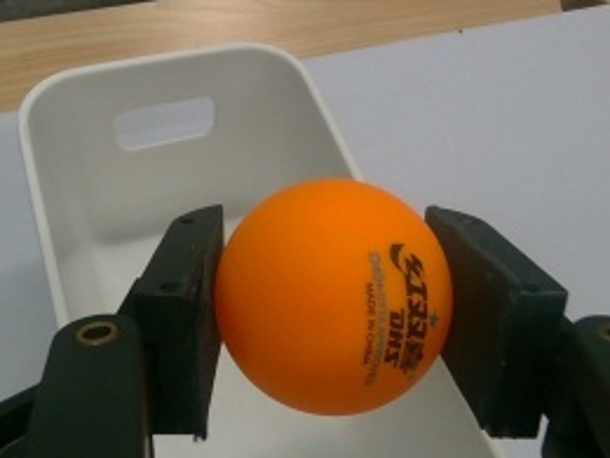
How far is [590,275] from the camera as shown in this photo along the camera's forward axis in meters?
0.28

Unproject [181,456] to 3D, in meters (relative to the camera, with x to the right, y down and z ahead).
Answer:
(-0.051, 0.094, 0.205)

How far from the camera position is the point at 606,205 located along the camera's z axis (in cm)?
30.9

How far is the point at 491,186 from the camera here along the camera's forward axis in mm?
304

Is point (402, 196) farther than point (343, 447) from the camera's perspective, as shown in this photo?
Yes

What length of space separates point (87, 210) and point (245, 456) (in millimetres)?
126

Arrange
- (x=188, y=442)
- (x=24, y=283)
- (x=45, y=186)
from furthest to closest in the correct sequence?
(x=24, y=283) → (x=188, y=442) → (x=45, y=186)

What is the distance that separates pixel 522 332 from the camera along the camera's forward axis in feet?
0.24

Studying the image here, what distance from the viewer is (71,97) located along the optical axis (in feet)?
0.58

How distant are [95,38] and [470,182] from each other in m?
0.27

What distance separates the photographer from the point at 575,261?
286mm

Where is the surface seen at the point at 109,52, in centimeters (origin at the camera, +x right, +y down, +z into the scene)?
(-13.5, -12.1, 34.3)

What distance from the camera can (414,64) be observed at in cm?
34.8

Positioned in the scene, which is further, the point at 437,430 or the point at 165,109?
the point at 165,109

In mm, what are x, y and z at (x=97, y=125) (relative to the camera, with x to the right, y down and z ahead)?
(-80, -39, 191)

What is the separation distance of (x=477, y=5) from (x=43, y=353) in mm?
410

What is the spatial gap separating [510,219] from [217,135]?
6.84 inches

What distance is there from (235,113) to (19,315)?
0.443 feet

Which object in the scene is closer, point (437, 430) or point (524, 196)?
point (437, 430)

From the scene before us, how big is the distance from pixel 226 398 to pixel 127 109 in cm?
12.7

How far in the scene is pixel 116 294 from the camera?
0.23 metres

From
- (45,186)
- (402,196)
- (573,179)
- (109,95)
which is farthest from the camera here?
(573,179)

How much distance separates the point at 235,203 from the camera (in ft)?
0.83
